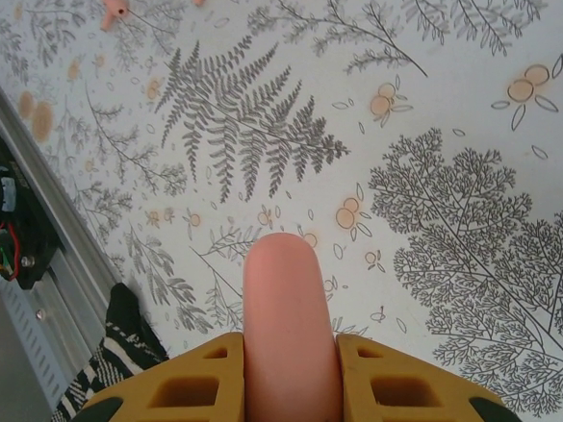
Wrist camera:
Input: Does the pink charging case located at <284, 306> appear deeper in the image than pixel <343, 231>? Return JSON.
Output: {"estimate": false}
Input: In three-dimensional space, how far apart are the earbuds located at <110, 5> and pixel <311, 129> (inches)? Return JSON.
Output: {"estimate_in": 8.3}
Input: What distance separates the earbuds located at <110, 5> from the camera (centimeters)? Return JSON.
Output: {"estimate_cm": 30.3}
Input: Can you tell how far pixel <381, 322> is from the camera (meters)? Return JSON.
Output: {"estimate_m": 0.186}
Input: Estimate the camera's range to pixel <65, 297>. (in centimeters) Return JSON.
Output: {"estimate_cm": 34.2}
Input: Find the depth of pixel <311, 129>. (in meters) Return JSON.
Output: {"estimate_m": 0.212}
